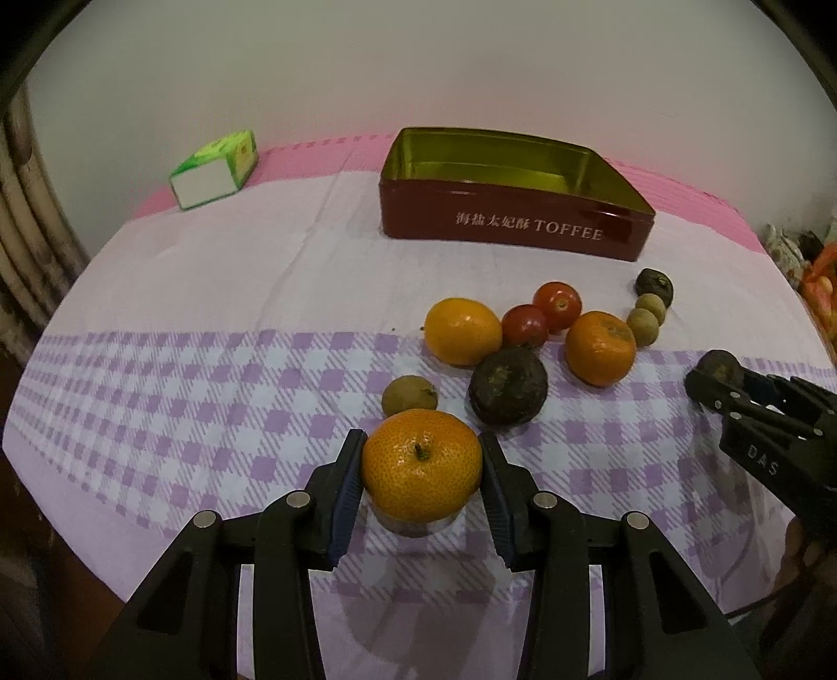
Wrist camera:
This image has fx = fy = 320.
If a person carried the dark brown round fruit at column 507, row 391 to the orange at column 422, row 459, would they be moving it farther from the camera or closer to the camera? -> closer
Is the orange at column 422, row 459 too wide to fit between gripper fingers opened all the way to 2 centimeters? -> yes
Is the dark brown round fruit at column 507, row 391 less than 7 centimeters wide from edge to edge? -> yes
